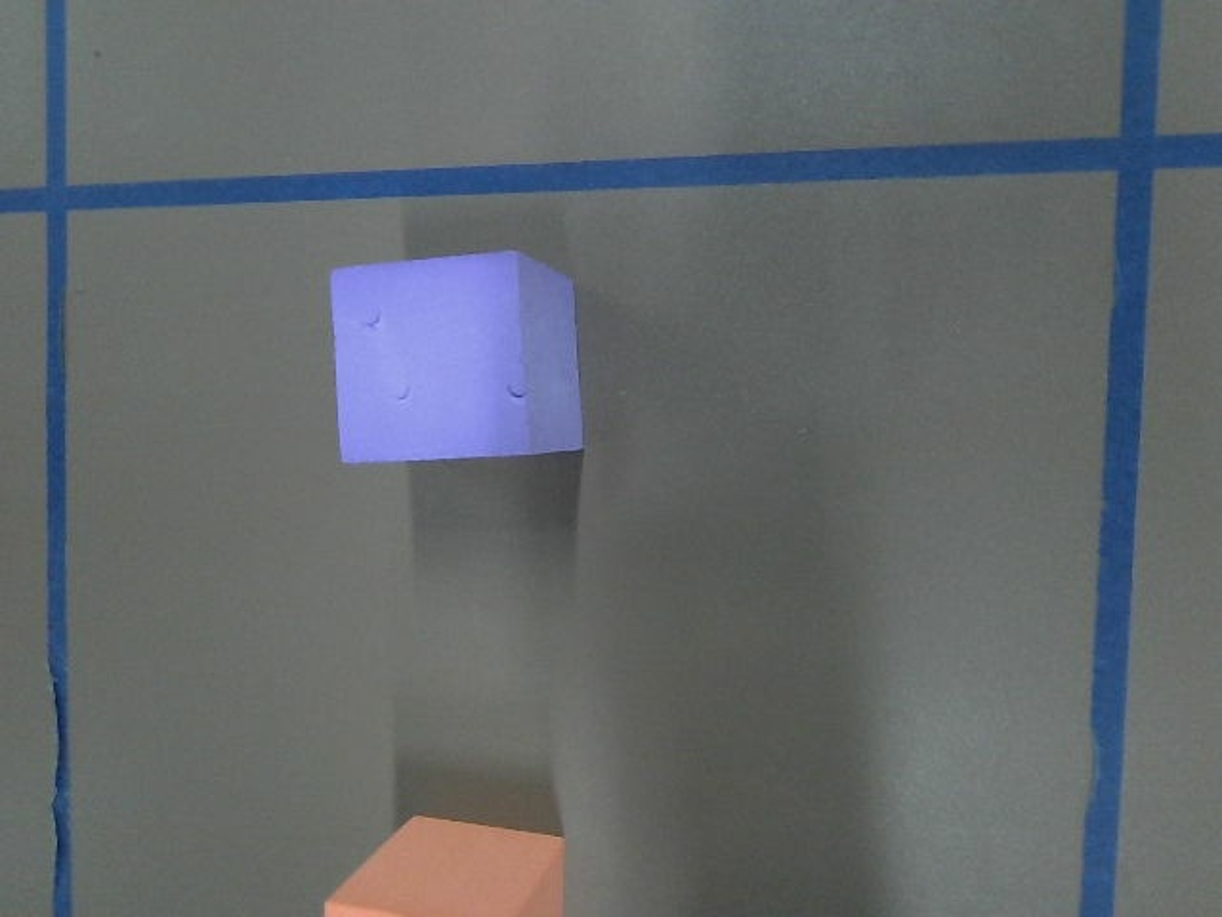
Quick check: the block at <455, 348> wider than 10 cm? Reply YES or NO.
NO.
